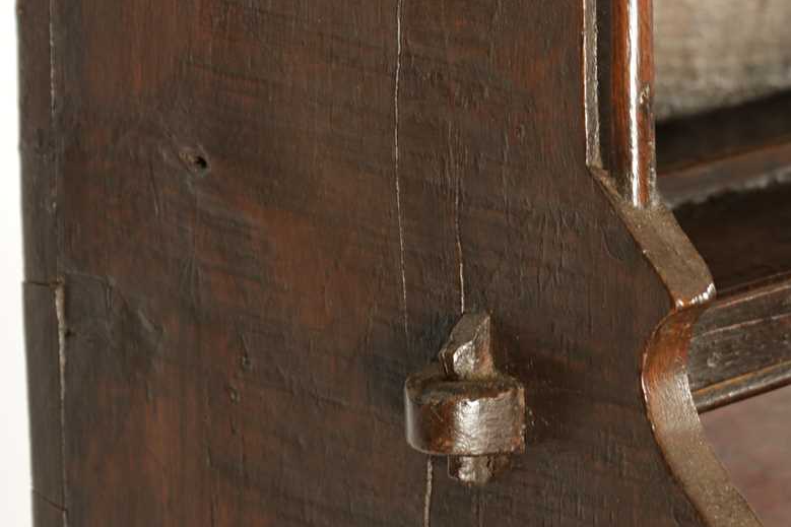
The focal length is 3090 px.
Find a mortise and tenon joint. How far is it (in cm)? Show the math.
Pixel: (466, 405)
Edges: (460, 319), (474, 484)
Apparent size = sqrt((474 - 460)^2 + (484 - 319)^2) = 166 px
Physical size ≈ 7.0 cm
Depth = focal length * physical size / apparent size = 3090 * 7.0 / 166 = 130.3 cm
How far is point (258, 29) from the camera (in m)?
1.393
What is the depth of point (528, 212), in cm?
129.3
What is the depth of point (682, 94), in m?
1.703
